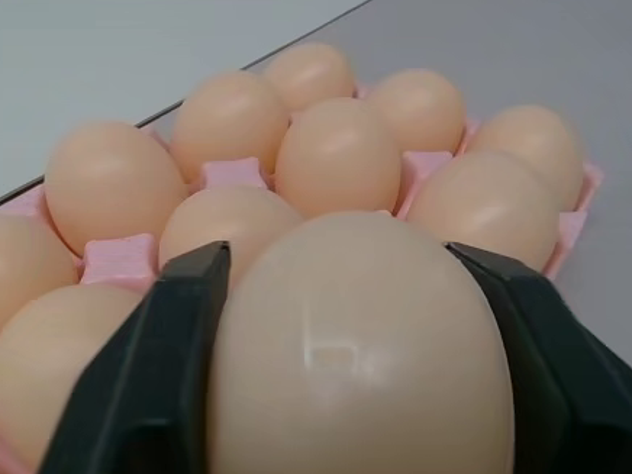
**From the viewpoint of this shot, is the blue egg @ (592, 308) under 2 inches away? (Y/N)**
This image doesn't seem to have a blue egg in it.

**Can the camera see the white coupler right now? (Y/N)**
N

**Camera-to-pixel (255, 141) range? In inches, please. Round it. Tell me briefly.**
Its depth is about 7 inches.

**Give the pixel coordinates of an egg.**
(358, 384)

